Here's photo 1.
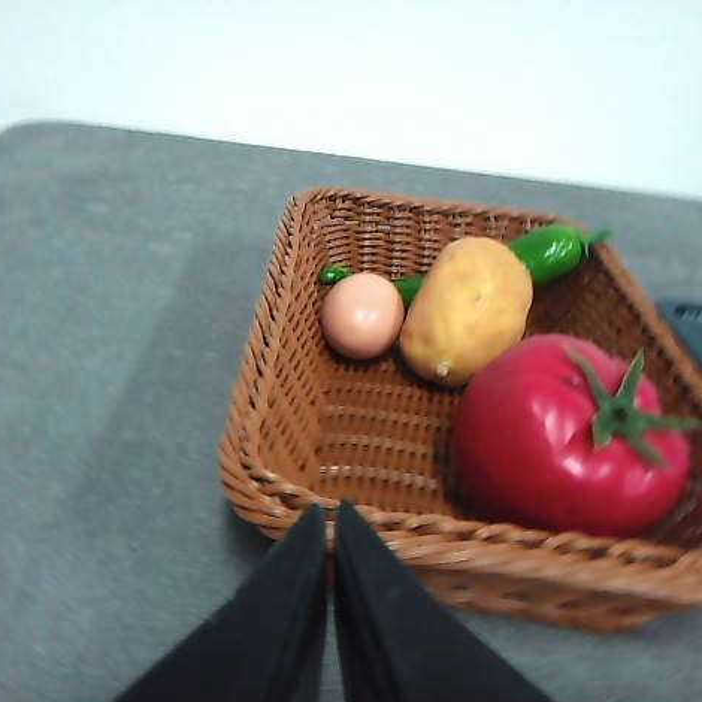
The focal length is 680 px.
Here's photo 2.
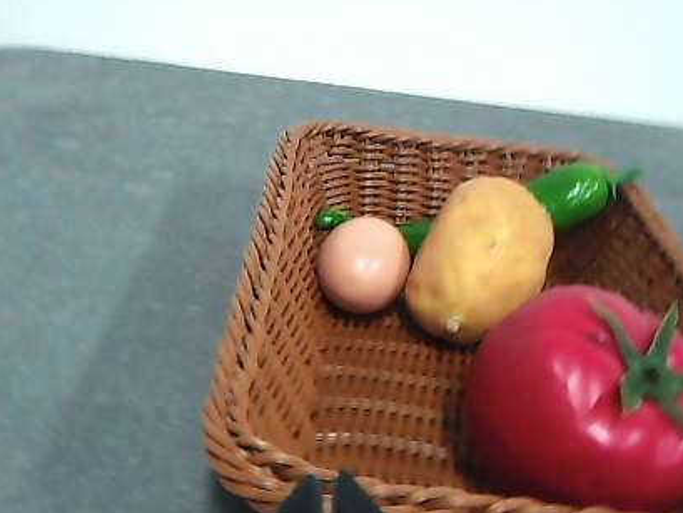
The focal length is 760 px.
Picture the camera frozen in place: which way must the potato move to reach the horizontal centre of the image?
left

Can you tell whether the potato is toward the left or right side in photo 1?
right

